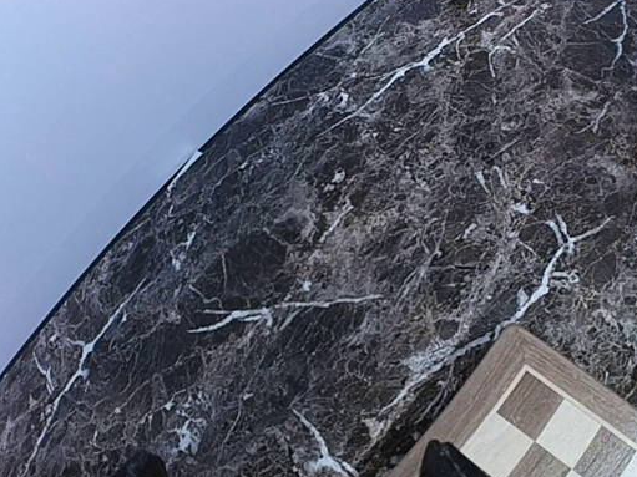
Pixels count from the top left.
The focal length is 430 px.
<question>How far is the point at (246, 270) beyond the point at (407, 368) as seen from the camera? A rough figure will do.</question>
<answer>about 0.09 m</answer>
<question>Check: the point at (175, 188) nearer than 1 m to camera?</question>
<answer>yep</answer>
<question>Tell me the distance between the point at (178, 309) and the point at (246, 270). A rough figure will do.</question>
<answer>about 0.07 m</answer>
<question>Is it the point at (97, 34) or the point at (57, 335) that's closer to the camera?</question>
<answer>the point at (97, 34)</answer>
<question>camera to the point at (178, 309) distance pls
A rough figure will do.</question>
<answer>about 0.38 m</answer>
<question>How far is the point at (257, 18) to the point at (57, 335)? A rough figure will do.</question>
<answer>about 0.44 m</answer>
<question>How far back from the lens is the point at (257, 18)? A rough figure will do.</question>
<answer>about 0.47 m</answer>
